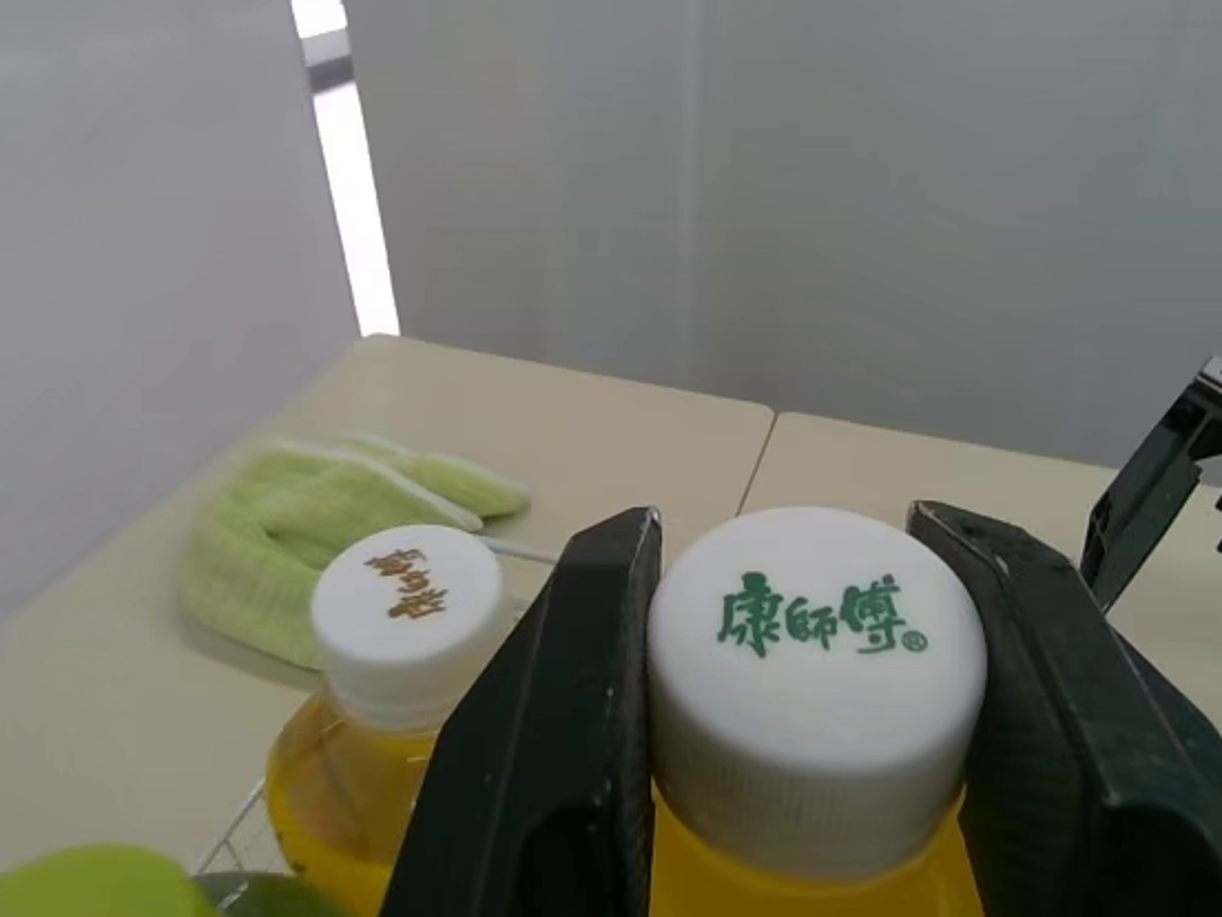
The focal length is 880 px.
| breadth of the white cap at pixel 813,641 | 0.028 m |
